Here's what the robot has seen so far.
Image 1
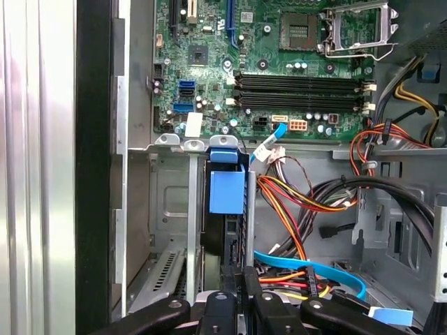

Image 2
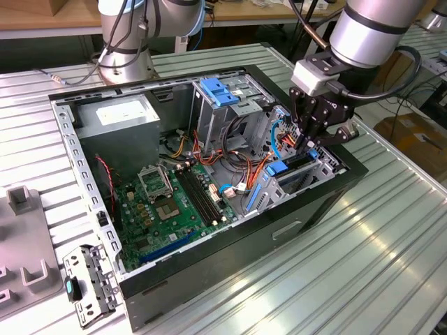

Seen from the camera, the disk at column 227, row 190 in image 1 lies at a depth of 17.0 centimeters.
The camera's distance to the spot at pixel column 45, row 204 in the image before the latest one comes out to 32.7 centimeters.
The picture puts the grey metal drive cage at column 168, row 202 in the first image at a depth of 32.5 centimeters.
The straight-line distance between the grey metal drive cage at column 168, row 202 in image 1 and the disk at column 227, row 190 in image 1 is 17.0 centimeters.
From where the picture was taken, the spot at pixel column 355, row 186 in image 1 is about 27.1 centimeters away.
